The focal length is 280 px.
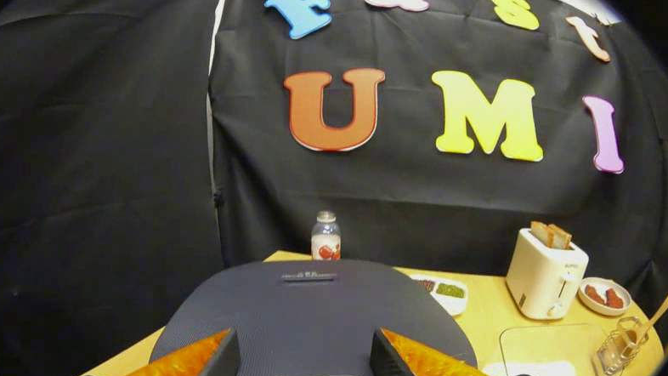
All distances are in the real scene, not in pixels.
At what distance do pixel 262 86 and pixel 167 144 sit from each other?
37.4 cm

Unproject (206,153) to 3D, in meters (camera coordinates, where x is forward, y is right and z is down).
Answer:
(0.873, -0.438, -0.149)

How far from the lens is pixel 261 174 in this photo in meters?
0.834

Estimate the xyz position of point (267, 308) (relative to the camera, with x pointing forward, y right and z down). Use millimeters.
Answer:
(185, -51, 104)

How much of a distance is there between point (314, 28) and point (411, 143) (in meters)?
0.544

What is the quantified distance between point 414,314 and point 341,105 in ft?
2.308

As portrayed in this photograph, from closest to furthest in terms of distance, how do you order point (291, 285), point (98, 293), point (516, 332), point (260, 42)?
point (291, 285) → point (516, 332) → point (98, 293) → point (260, 42)

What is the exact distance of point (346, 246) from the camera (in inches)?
31.25

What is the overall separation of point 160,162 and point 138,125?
0.526 ft

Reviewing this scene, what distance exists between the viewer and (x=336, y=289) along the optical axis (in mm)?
219

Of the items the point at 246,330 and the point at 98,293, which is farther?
the point at 98,293

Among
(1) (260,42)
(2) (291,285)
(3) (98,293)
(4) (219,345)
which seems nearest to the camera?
(4) (219,345)

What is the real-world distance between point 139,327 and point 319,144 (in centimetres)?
91.2

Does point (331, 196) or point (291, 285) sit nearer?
point (291, 285)

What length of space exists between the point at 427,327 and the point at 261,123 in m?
0.814

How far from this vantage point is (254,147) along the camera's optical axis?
836mm

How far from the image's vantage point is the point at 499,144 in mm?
661

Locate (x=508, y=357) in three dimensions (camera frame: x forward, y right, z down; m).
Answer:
(0.281, 0.289, 0.285)

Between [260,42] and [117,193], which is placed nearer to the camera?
[117,193]

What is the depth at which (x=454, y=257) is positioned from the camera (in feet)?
2.358

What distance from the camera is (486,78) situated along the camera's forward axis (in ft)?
2.125

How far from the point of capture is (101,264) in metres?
0.552

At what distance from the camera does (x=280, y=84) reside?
808 millimetres
